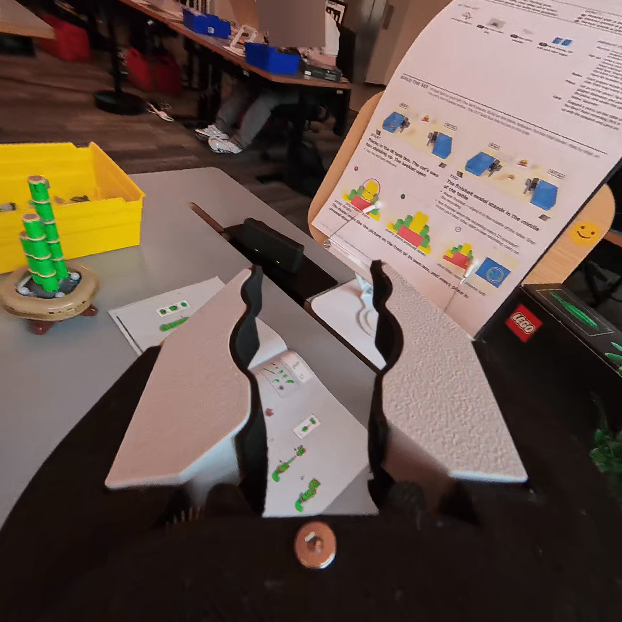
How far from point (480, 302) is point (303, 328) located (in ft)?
0.896

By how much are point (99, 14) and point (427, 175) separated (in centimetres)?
510.9

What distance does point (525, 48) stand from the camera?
380 millimetres

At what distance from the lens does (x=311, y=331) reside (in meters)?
0.579

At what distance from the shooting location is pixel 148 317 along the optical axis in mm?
523

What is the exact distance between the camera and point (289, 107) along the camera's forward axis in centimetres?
265.3

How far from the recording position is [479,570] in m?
0.048

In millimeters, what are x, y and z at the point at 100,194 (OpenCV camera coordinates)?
(-413, -234, 704)

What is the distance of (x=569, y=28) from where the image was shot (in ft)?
1.223

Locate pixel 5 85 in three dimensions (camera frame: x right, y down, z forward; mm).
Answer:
(-2380, -1779, 2785)

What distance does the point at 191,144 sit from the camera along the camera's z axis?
2.803 metres

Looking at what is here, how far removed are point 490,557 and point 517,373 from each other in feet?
1.010

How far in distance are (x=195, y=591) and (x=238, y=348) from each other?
0.055 meters

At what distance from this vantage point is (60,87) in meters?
3.063

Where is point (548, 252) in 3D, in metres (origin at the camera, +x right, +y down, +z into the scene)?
(0.257, -0.064, 0.370)

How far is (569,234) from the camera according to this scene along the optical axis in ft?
1.176

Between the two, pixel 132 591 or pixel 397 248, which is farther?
pixel 397 248

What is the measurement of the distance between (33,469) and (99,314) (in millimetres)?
214

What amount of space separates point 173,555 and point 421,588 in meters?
0.034
